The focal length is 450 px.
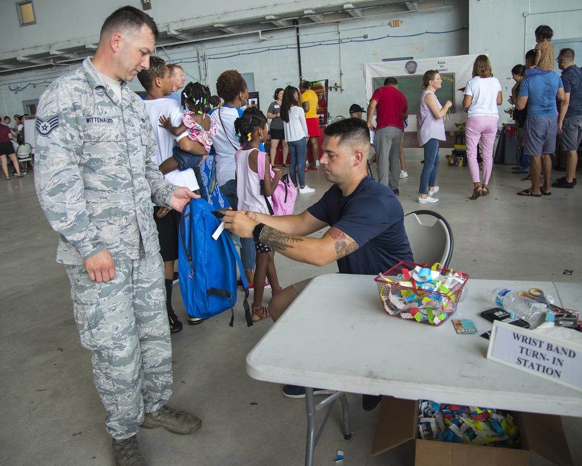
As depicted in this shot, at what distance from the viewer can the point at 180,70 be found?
331 cm

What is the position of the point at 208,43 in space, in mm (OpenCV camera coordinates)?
(-2482, -5669, 13445)

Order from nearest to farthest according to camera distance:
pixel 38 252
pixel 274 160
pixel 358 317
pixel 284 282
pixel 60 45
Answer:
pixel 358 317 → pixel 284 282 → pixel 38 252 → pixel 274 160 → pixel 60 45

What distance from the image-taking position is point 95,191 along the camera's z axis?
5.49ft

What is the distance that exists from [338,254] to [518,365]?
706mm

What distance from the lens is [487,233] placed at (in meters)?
4.37

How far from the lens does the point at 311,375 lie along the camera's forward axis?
112 centimetres

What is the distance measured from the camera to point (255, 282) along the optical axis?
2.98 m

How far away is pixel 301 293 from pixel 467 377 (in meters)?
0.65

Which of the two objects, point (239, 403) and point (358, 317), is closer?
point (358, 317)

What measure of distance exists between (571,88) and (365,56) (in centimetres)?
676

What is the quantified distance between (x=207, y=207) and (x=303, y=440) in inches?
53.8

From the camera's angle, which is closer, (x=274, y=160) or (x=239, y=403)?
(x=239, y=403)

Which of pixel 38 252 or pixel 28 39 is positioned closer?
pixel 38 252

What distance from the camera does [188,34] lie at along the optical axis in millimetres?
13469

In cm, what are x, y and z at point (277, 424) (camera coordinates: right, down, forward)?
(-6, 87, 205)

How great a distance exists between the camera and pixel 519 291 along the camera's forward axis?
1457 millimetres

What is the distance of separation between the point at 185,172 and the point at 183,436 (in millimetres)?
1471

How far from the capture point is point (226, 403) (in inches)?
87.7

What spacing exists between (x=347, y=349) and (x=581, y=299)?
0.78 metres

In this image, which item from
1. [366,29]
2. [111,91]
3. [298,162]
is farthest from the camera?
[366,29]

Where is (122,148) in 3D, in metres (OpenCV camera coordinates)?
(-0.64, -0.32, 1.72)

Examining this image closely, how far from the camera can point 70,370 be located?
2637 millimetres
